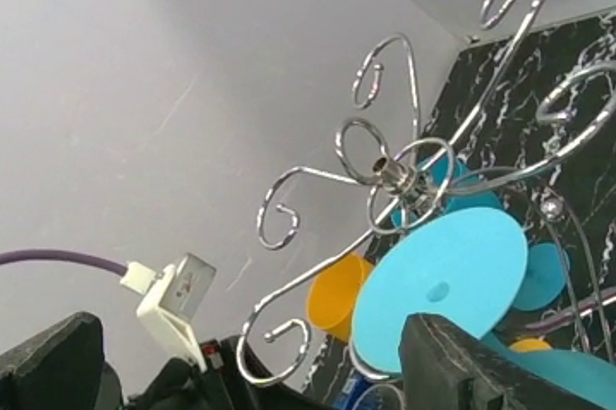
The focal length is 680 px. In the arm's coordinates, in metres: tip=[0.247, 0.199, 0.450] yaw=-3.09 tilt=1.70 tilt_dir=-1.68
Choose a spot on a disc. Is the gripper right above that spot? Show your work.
Disc: pixel (441, 283)
Spot straight below the gripper: below the picture
Gap right in the picture ≈ -0.006 m
Gap up in the picture ≈ 0.080 m
Picture right, in the arm's axes = (cos(yaw), sin(yaw)) = (cos(-3.09), sin(-3.09)) = (-0.999, -0.052)
Picture up, in the arm's axes = (-sin(yaw), cos(yaw)) = (0.052, -0.999)
Move = gap right * picture right + gap up * picture up = -0.006 * (-0.999, -0.052) + 0.080 * (0.052, -0.999) = (0.010, -0.080) m
New position = tip + move = (0.247, 0.199) + (0.010, -0.080) = (0.257, 0.119) m
Distance to move = sqrt(0.010^2 + (-0.080)^2) = 0.081 m
Lined up (within 0.02 m)? 0.081 >= 0.02, so no
